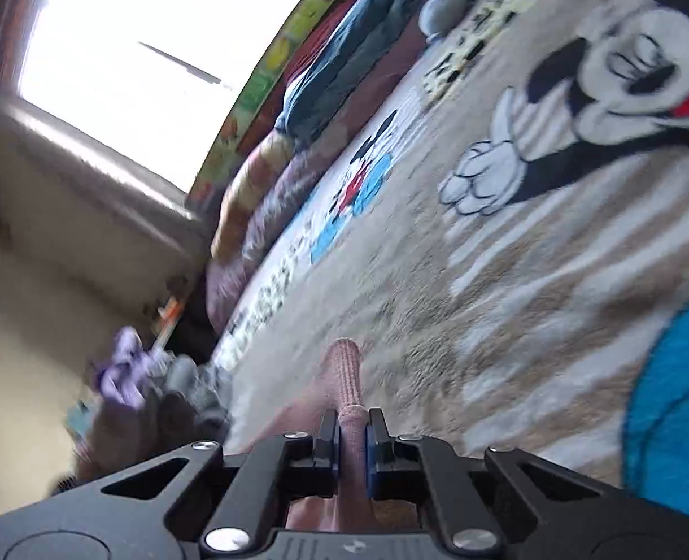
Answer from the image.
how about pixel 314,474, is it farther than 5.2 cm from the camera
Yes

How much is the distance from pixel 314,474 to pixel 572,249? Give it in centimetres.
12.1 cm

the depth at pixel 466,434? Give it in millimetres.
141 mm

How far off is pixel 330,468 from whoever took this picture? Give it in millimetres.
88 mm

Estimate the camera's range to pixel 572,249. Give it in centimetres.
14.1 cm

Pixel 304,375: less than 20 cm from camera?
No

